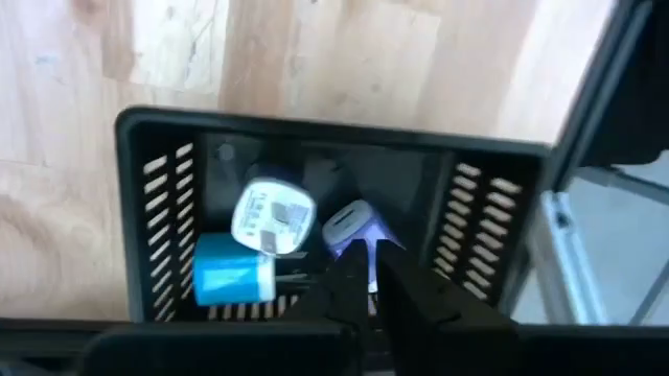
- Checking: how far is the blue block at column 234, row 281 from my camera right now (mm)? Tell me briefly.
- Looks like 148mm.
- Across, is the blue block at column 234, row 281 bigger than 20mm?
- yes
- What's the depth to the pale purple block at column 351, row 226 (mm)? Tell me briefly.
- 165mm.
